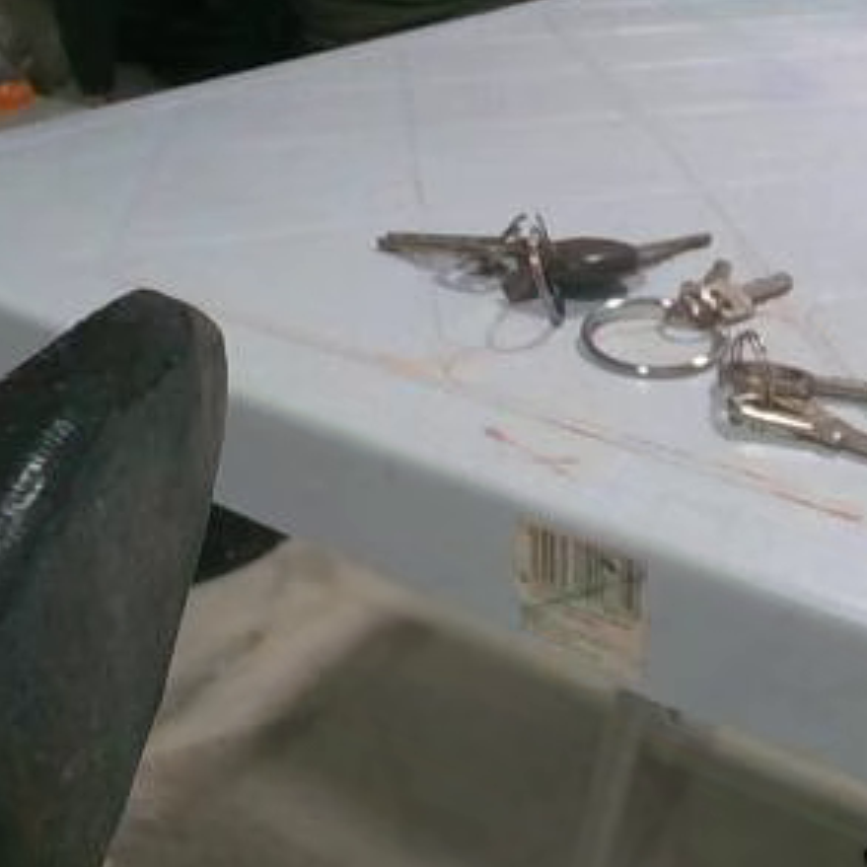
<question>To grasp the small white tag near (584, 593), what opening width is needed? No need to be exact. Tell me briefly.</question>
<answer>Close to 0.03 m.</answer>
